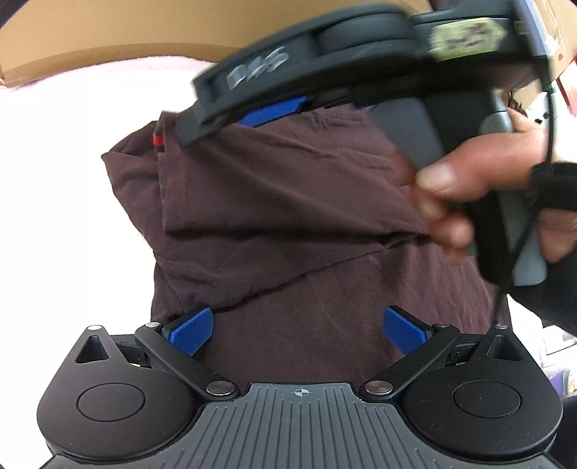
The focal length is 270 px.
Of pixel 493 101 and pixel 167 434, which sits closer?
pixel 167 434

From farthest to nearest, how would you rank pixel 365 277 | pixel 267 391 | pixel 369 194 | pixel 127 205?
pixel 369 194 → pixel 365 277 → pixel 127 205 → pixel 267 391

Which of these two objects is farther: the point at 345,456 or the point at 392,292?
the point at 392,292

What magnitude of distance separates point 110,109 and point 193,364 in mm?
249

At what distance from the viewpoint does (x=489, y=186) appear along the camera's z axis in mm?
76

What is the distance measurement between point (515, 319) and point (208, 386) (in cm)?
39.3

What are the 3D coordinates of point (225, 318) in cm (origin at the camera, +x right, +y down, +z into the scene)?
(-4.1, 3.9, 14.8)

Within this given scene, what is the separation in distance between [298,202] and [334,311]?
8.1 centimetres

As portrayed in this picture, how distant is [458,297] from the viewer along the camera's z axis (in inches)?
9.07

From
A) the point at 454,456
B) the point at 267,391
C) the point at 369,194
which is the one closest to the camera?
the point at 454,456

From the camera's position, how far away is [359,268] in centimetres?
19.7

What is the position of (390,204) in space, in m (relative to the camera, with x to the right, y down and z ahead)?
(0.085, -0.041, 0.237)

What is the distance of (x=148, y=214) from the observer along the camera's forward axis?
15.3 cm

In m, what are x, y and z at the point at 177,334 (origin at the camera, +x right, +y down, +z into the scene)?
(-0.049, 0.034, 0.098)

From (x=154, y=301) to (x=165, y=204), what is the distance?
0.059m

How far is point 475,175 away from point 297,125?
203mm

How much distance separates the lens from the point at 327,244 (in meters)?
0.193

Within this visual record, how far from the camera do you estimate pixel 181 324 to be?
0.104 meters

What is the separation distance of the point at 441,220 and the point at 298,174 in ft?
0.421

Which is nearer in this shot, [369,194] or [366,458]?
[366,458]

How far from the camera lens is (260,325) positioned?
0.503ft

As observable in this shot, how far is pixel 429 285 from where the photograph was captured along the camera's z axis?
8.60 inches

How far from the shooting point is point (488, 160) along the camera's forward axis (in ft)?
0.232
